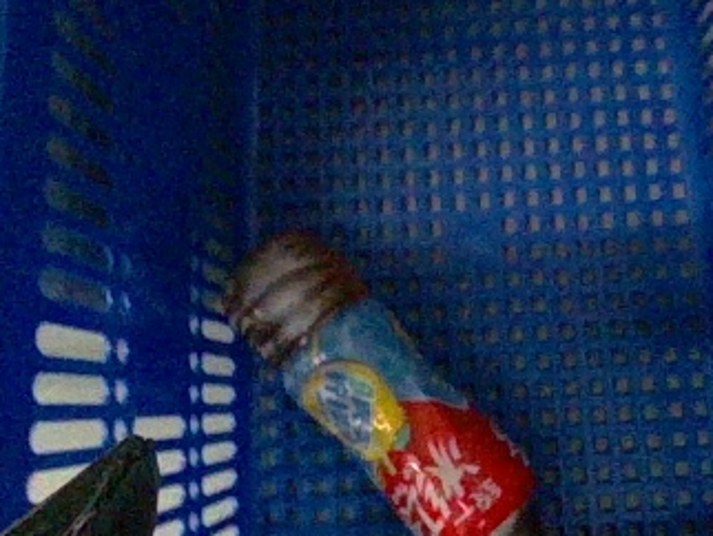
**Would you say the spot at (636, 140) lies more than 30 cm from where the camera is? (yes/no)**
Yes.

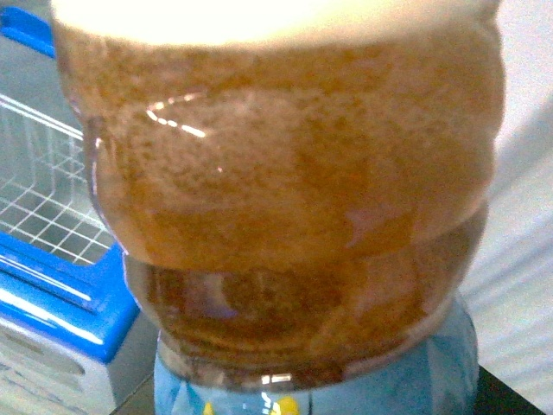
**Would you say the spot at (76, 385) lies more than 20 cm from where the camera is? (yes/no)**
Yes.

